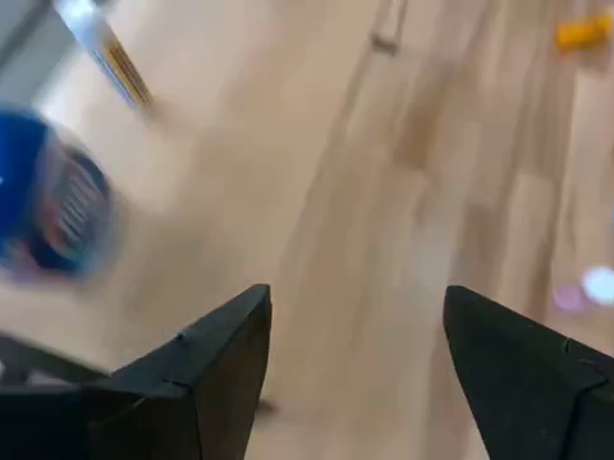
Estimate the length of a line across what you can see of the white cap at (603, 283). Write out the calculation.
Physical span ≈ 3.0 cm
Opposite edges: (603, 266), (603, 306)
Span in the image = 306 - 266 = 40 px
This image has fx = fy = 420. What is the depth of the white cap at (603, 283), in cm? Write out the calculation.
Depth = focal length · physical span / span in the image = 420 · 3.0 / 40 = 31.5 cm
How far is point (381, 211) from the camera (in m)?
0.40
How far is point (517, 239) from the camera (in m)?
0.39
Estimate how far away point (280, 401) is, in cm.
34.1
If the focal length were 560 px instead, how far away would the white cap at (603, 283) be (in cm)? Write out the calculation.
Depth = focal length · physical span / span in the image = 560 · 3.0 / 40 = 42.0 cm
